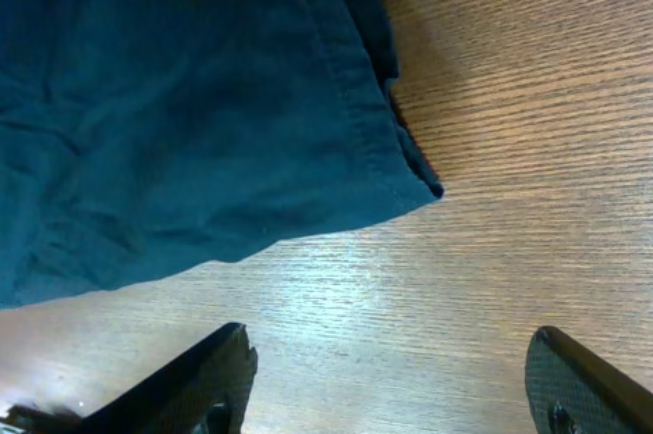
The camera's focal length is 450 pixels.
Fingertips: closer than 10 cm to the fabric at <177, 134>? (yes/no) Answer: No
